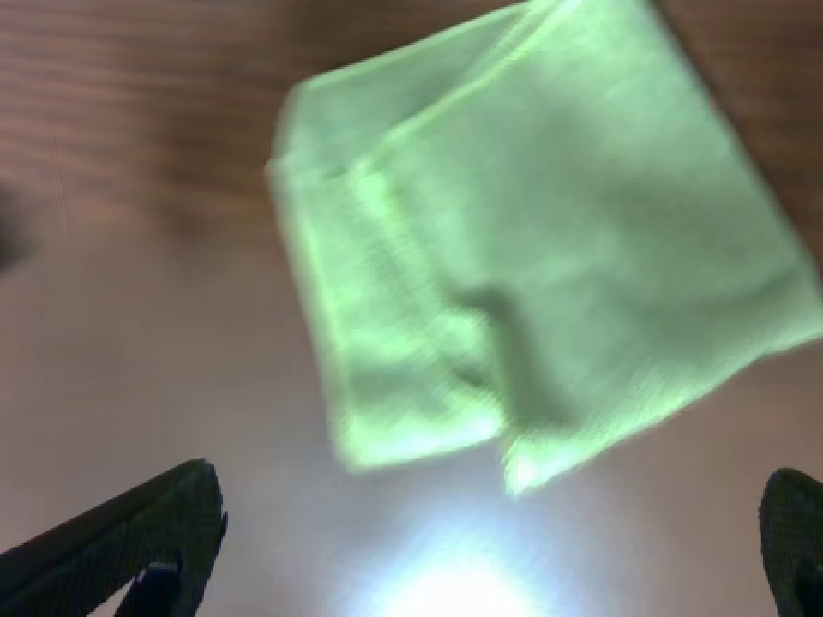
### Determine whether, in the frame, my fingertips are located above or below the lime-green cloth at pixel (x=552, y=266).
below

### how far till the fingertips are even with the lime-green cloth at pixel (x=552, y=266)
~13 centimeters

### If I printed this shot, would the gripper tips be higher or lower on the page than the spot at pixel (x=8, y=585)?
higher

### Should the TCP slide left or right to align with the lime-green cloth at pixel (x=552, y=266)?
right

